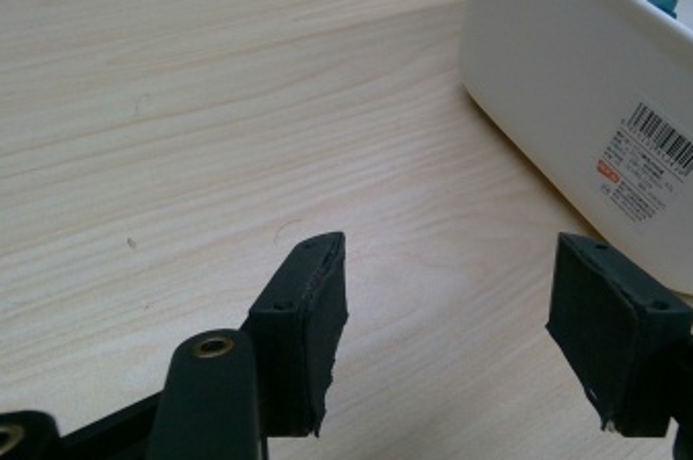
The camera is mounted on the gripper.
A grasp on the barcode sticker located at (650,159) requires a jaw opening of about 2.6 cm.
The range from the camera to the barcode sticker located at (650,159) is 13.7 cm.
